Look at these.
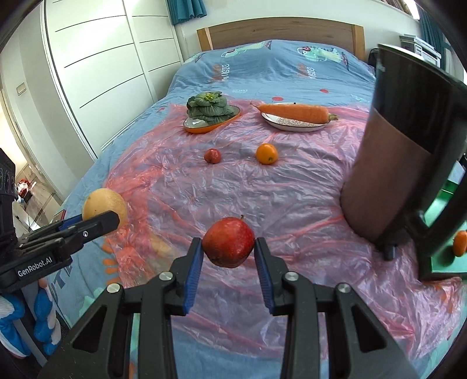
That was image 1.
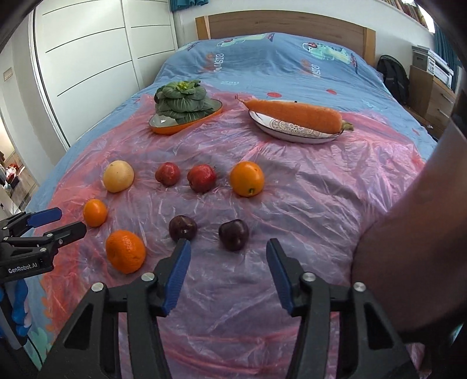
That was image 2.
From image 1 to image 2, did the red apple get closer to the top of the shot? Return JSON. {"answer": "yes"}
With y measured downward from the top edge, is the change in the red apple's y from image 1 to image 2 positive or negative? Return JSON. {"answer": "negative"}
